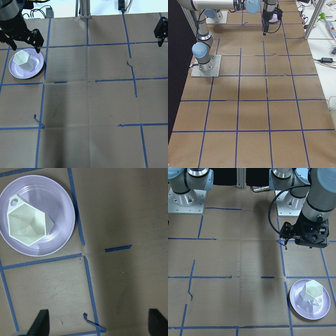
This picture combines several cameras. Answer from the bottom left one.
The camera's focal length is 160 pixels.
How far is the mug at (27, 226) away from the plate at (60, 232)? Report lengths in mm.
~83mm
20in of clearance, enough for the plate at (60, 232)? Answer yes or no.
Yes
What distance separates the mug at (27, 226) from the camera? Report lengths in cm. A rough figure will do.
~41cm
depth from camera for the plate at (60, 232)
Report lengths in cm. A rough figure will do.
~43cm
